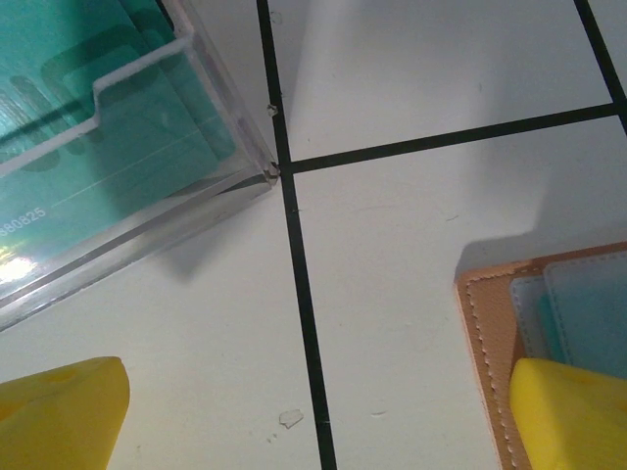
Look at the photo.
**Question:** Quick one: depth of the tiled table at pixel [441, 79], in centimeters?
**Answer:** 12.0 cm

**Question:** Give me the depth of pixel [20, 399]. [centimeters]
**Answer:** 7.1 cm

**Question:** From the camera's viewpoint, is pixel [108, 428] closer in than pixel [212, 191]?
**Answer:** yep

**Question:** Estimate depth: pixel [525, 238]. [centimeters]
**Answer:** 10.6 cm

